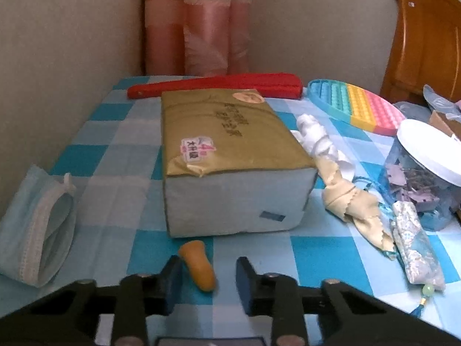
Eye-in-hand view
the small orange earplug seen at (191, 252) maximum length:
3 cm
3D distance between the blue face mask seen at (31, 240) and the small orange earplug seen at (191, 252):
10 cm
viewer distance to the blue face mask seen at (31, 240):
14 cm
